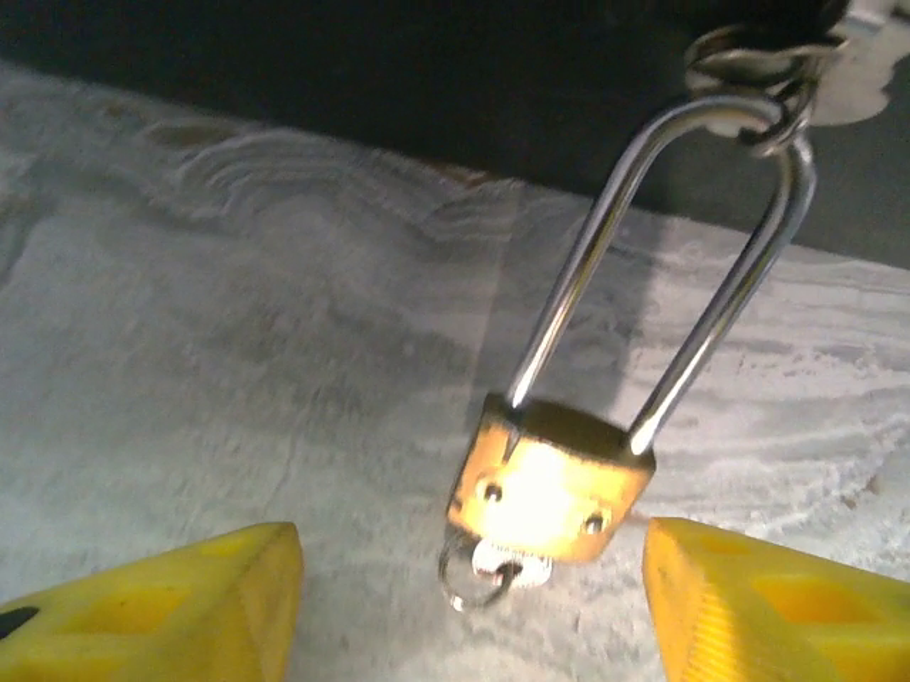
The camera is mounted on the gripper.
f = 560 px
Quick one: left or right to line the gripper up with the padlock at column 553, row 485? right
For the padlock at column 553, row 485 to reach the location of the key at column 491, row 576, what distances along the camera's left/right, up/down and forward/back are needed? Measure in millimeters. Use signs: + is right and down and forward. (-9, +24, +22)
